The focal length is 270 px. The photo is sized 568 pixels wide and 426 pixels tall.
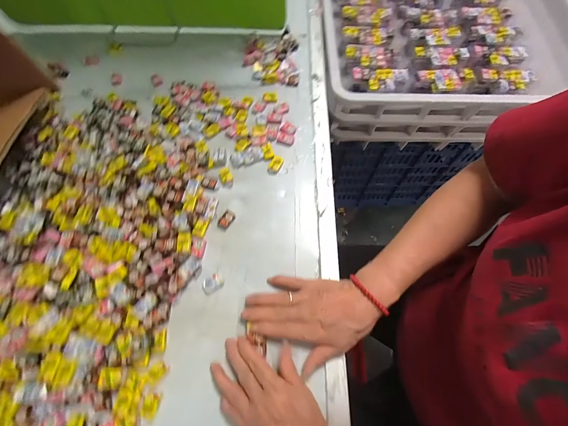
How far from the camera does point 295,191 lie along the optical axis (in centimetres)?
41.3

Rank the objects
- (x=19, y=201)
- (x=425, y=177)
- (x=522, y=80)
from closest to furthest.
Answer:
(x=19, y=201)
(x=522, y=80)
(x=425, y=177)

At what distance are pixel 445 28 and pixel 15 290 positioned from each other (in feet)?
3.296

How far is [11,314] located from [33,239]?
0.322 ft

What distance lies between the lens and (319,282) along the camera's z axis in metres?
0.348

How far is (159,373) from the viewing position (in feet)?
1.043

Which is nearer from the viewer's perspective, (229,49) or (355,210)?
(229,49)

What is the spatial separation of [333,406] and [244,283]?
0.590ft

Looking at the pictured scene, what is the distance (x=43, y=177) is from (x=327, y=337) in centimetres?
47.1

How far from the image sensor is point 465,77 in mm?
602

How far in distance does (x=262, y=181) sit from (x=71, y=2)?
0.633 m

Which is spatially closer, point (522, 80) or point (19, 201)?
point (19, 201)

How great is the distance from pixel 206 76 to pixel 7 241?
0.445m

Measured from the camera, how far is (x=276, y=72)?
515mm

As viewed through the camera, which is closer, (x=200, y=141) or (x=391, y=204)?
(x=200, y=141)

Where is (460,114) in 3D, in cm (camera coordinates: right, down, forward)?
(40.9, -22.9, 62.3)

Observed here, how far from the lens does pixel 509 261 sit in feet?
0.741

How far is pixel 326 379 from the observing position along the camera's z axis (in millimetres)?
323

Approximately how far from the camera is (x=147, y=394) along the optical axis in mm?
313

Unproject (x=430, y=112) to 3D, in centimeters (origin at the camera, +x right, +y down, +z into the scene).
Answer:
(33.7, -23.2, 61.8)

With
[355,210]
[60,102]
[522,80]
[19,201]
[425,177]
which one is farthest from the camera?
[355,210]

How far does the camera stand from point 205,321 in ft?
1.142

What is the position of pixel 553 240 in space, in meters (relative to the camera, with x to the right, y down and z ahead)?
(0.195, 0.020, 0.195)
